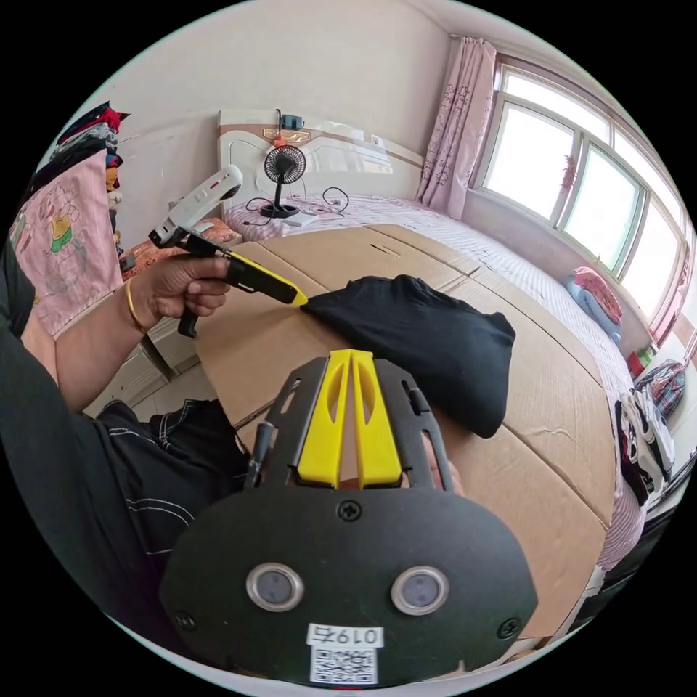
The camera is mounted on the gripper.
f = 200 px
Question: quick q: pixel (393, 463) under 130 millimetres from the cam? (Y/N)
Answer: Y

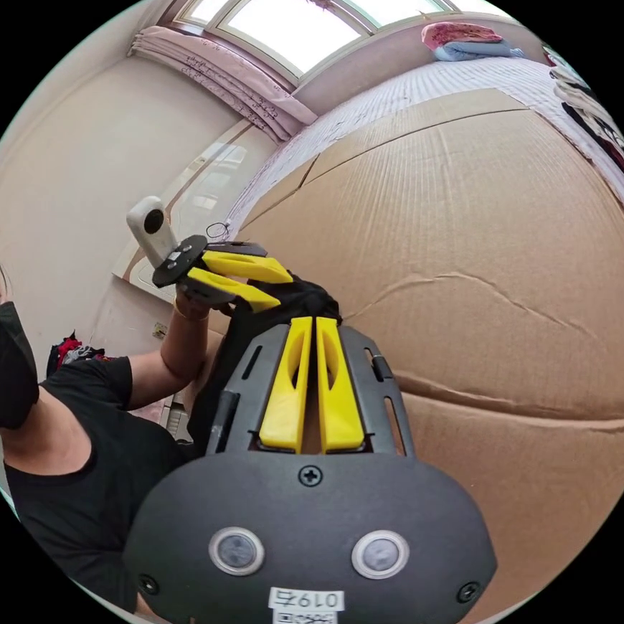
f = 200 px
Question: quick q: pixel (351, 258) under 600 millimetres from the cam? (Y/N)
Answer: Y

